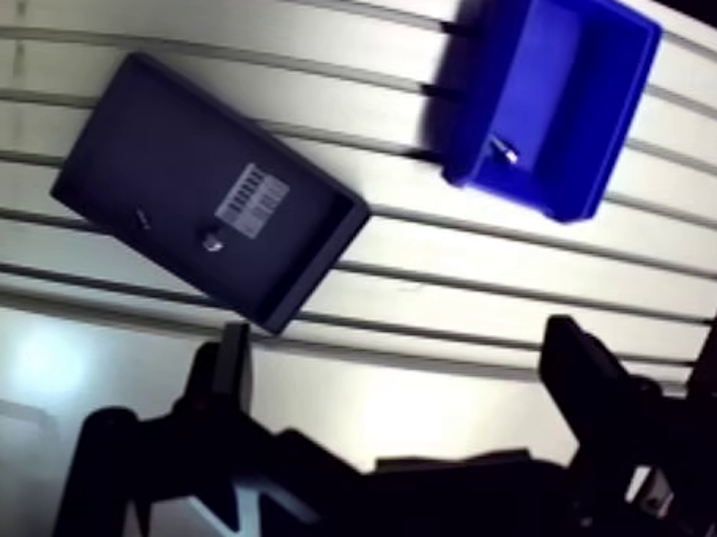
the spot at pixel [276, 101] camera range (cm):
43
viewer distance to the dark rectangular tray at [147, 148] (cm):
43
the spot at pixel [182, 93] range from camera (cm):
41
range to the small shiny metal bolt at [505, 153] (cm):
45
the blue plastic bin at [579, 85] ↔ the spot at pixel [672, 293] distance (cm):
23
